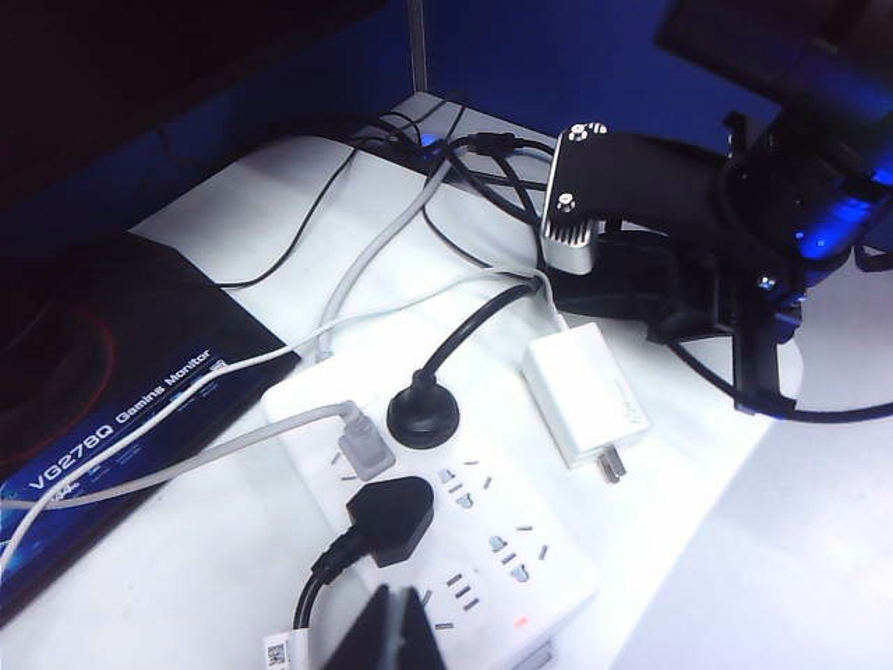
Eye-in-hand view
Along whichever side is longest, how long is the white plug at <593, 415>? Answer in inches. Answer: Looks like 3.2 inches.
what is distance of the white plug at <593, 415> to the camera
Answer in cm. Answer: I'd say 32.8 centimetres.
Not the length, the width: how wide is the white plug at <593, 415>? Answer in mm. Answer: 49 millimetres wide.
